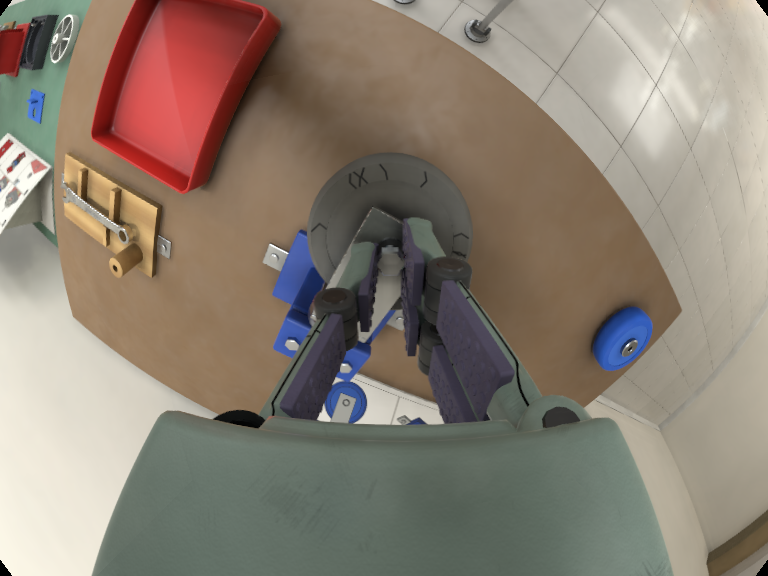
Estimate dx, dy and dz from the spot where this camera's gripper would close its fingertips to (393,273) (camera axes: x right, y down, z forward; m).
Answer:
(0.002, -0.001, 0.008)

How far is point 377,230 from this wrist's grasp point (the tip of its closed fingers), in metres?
0.029

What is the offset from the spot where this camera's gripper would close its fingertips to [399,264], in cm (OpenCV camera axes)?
(0.5, -0.5, 0.6)

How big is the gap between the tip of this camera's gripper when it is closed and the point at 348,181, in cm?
5.5

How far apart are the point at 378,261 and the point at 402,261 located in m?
0.012

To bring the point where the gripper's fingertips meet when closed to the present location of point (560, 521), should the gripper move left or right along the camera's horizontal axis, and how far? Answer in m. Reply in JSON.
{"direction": "right", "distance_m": 0.020}

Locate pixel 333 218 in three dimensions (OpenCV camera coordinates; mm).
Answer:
(-28, -39, 153)

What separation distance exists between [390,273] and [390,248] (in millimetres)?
12

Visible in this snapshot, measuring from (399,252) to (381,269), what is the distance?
1.2cm

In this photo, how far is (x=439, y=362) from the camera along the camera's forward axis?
0.090 meters

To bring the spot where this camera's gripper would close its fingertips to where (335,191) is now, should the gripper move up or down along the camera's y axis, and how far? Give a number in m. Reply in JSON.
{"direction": "up", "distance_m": 0.046}

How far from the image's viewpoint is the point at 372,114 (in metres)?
0.196

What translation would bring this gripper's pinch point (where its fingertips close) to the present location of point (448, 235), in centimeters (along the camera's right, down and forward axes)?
(3.4, -2.4, 2.7)

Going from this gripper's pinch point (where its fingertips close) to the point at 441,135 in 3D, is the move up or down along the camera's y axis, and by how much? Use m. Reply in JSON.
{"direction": "up", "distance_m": 0.117}

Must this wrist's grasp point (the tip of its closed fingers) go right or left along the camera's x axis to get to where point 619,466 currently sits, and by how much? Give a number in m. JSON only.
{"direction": "right", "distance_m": 0.033}

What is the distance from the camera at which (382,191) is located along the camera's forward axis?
0.145 metres

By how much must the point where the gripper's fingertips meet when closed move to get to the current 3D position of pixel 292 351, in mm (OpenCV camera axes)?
(-74, 55, 78)

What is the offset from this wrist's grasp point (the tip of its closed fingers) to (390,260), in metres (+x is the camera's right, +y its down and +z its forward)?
(0.000, -0.007, 0.005)

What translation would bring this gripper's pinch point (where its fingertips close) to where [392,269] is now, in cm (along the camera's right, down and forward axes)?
(0.1, -0.3, 0.7)

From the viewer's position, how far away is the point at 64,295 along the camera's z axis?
367mm
